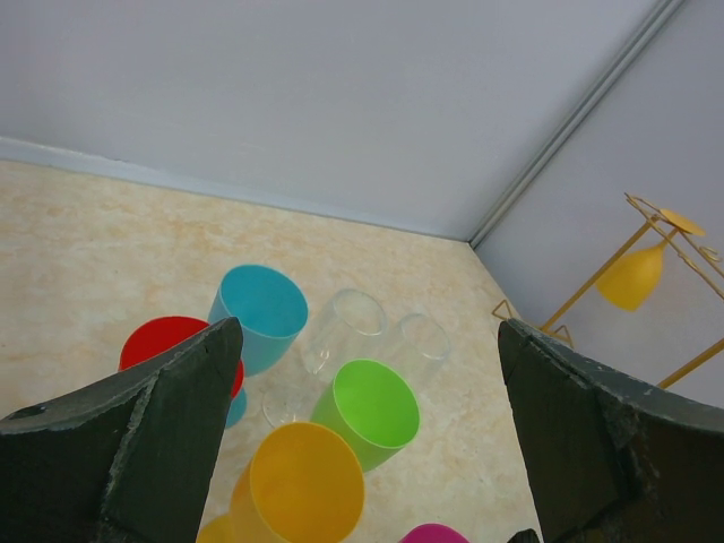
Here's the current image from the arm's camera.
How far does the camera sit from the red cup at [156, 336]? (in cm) 32.3 cm
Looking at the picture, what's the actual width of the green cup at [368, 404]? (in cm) 8.1 cm
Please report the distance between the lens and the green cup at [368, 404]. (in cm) 41.7 cm
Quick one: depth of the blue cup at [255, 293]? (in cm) 42.8 cm
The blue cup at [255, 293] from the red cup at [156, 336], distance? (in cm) 11.7 cm
